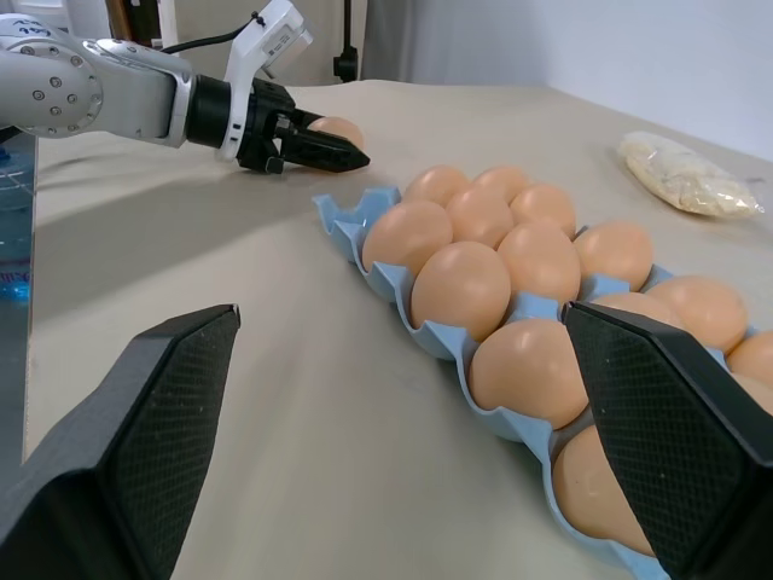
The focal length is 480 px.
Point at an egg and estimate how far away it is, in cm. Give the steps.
Position in the image: (463, 283)
Opposite edges: (417, 278), (509, 299)
Size in pixels = sqrt((509 - 417)^2 + (299 - 278)^2) = 94 px
Physical size ≈ 3.9 cm
Depth = focal length * physical size / size in pixels = 480 * 3.9 / 94 = 19.9 cm
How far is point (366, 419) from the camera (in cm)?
18.7
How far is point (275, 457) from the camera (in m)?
0.168
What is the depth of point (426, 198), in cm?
28.0
